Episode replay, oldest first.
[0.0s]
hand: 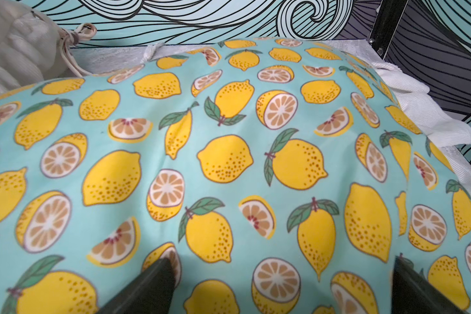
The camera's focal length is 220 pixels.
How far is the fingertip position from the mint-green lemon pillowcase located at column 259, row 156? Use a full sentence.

The gap between the jaw tips and the mint-green lemon pillowcase located at column 259, row 156 is about 4.9 cm.

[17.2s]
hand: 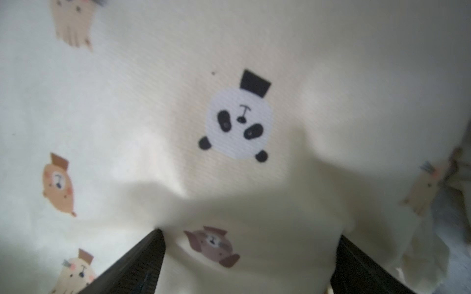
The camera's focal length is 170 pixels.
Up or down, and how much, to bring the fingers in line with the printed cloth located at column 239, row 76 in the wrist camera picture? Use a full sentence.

In the gripper frame, the vertical correction needed to align with the printed cloth located at column 239, row 76 is 8.2 cm up.

